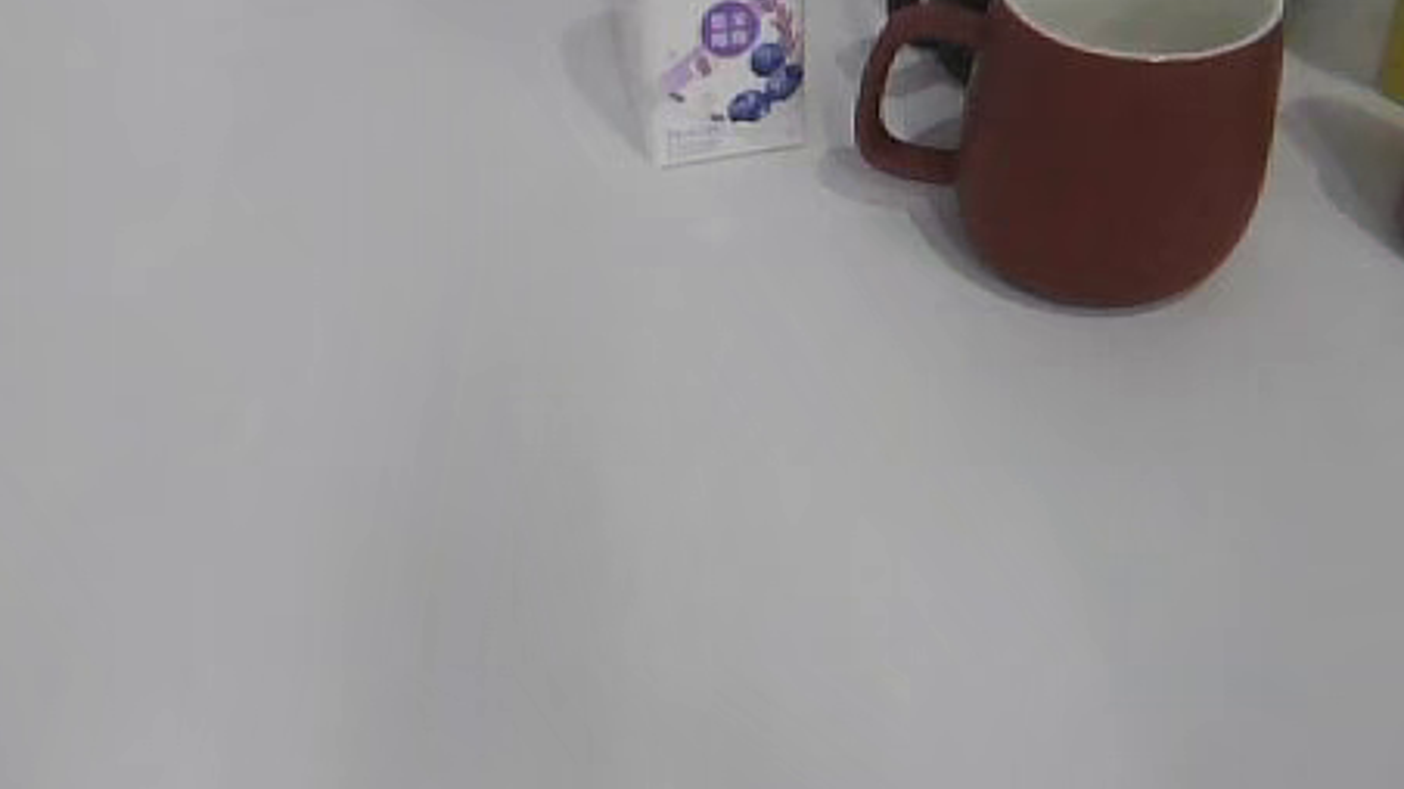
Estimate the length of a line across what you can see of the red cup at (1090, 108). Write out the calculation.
Actual size ≈ 12.1 cm
Edges: (865, 76), (1271, 134)
Size in pixels = √((1271 - 865)² + (134 - 76)²) = 410 px
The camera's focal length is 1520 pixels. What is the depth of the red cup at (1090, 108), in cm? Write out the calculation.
Distance from the camera = focal length · actual size / size in pixels = 1520 · 12.1 / 410 = 44.9 cm
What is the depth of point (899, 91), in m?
0.546
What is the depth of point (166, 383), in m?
0.447
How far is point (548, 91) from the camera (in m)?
0.552
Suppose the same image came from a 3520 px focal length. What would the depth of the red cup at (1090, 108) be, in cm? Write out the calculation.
Distance from the camera = focal length · actual size / size in pixels = 3520 · 12.1 / 410 = 103.9 cm
